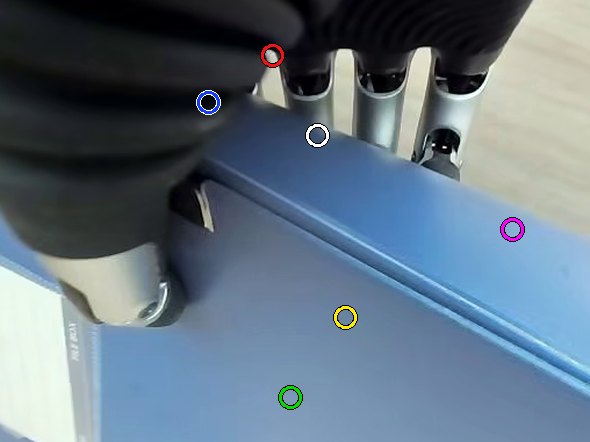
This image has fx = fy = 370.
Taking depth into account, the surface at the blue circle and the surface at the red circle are 13.7 cm apart.
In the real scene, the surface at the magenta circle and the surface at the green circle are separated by 7.5 cm, point to point.
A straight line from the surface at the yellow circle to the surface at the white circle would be 4.5 cm long.
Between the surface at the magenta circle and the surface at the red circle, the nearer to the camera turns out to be the surface at the magenta circle.
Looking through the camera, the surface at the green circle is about 10.3 cm away.
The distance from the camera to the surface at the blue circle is 6.4 cm.
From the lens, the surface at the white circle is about 9.3 cm away.
